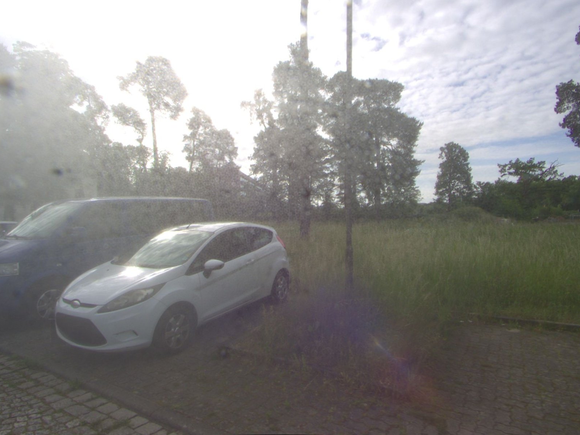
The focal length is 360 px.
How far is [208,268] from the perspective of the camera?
15.1 feet

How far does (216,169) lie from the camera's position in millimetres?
62170

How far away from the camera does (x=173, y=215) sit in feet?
23.9

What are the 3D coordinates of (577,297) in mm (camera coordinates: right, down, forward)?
(4317, 1154, 5510)

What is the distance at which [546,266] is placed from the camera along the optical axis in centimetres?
648

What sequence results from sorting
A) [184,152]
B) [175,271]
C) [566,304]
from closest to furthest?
1. [175,271]
2. [566,304]
3. [184,152]

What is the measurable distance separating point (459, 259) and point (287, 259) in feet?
11.5

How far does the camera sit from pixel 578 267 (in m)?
7.00

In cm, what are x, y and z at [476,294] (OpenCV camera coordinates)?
(306, 122, 596)

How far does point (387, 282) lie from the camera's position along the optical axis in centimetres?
466

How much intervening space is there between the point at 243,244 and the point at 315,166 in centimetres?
5760

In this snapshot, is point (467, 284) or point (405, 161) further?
point (405, 161)

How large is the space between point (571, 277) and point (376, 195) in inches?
1644

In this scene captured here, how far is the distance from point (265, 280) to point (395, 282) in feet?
6.77

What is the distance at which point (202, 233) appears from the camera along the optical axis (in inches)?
210

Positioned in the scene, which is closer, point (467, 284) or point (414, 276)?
point (414, 276)

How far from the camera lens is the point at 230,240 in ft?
18.5

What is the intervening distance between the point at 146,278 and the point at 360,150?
5003 cm

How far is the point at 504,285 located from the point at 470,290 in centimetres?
50

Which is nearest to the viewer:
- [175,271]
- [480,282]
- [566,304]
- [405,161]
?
[175,271]

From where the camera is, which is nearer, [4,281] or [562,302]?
[4,281]

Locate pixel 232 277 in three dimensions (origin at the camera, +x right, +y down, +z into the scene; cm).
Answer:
(-82, 82, 501)

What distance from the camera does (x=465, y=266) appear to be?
256 inches
